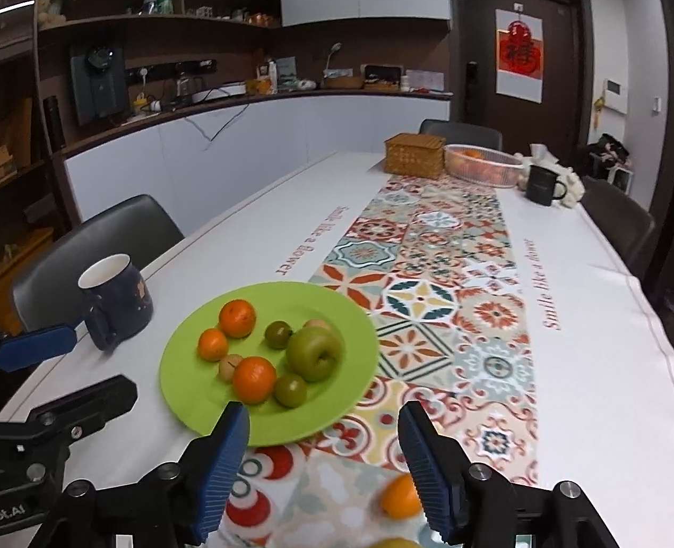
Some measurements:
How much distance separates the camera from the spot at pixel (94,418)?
9.1 cm
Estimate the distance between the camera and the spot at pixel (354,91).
178.7 cm
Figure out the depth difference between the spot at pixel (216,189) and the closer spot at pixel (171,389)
104.1 cm
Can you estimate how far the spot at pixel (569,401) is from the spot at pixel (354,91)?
198.2 cm
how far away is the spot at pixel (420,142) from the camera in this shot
88.0 cm
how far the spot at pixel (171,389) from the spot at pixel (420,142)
88.2 cm
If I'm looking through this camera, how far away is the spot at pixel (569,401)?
25.2 cm
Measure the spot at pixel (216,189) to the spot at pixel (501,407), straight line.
132.8 cm
